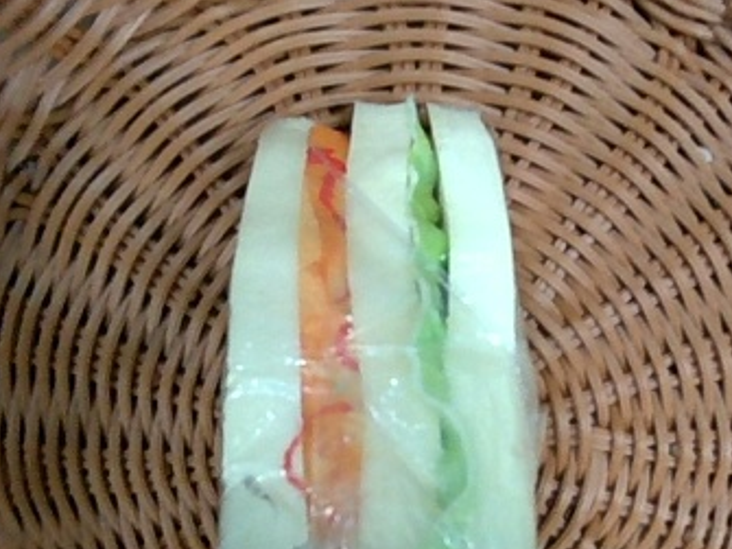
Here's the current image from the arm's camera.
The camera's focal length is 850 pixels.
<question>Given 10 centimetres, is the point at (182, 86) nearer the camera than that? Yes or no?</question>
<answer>no</answer>
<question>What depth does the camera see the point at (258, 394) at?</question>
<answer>13.6 centimetres</answer>
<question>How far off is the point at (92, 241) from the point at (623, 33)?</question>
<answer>12.9 centimetres</answer>
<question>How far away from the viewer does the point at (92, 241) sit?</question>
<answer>20.1 centimetres</answer>
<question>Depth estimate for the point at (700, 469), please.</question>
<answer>18.9 centimetres</answer>
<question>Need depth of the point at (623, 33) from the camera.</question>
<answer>19.0 centimetres</answer>
